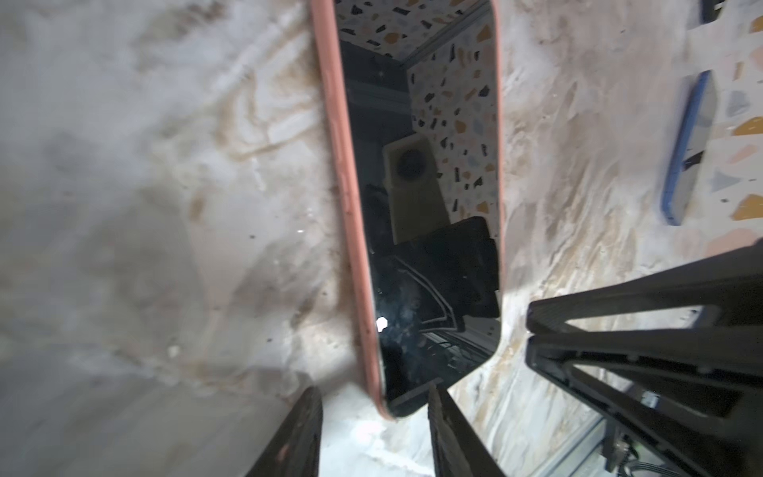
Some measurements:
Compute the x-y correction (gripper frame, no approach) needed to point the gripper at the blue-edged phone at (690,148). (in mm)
You'd move 338 millimetres right and 50 millimetres up.
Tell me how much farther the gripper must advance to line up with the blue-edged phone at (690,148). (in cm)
23.6 centimetres from the fingertips.
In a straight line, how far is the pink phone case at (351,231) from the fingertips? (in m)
That's about 0.057 metres.
